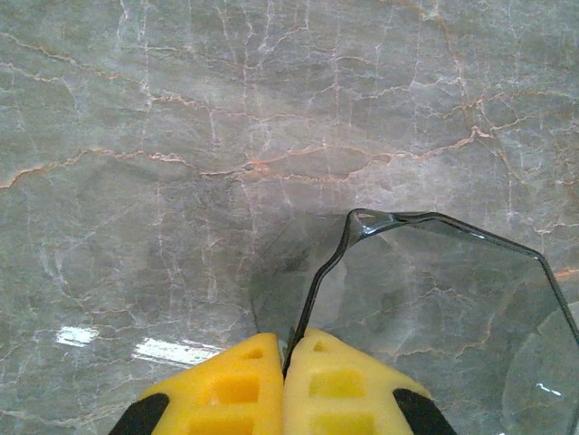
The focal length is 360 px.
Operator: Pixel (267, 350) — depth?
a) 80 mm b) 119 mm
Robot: a
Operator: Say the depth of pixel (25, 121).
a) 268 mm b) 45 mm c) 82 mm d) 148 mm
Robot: d
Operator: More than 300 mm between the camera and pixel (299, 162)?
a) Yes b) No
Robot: b
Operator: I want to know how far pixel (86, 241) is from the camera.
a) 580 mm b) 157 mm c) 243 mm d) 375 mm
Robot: b
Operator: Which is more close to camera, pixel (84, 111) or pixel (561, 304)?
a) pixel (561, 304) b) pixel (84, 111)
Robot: b
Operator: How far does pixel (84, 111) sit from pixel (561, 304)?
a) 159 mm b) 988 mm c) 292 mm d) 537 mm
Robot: c
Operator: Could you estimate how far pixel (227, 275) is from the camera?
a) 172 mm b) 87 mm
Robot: a
